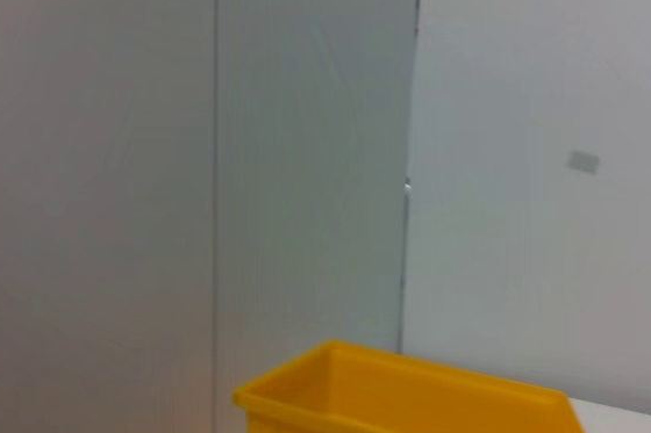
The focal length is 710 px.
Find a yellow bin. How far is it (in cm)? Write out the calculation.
Position in the image: (480, 427)
Edges: (248, 420), (576, 420)
Size in the image = 576 − 248 = 328 px
Physical size ≈ 22.2 cm
Depth = focal length × physical size ÷ size in the image = 710 × 22.2 ÷ 328 = 48.1 cm
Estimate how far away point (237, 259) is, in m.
0.581
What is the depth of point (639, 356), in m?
0.796
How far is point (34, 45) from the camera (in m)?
0.392
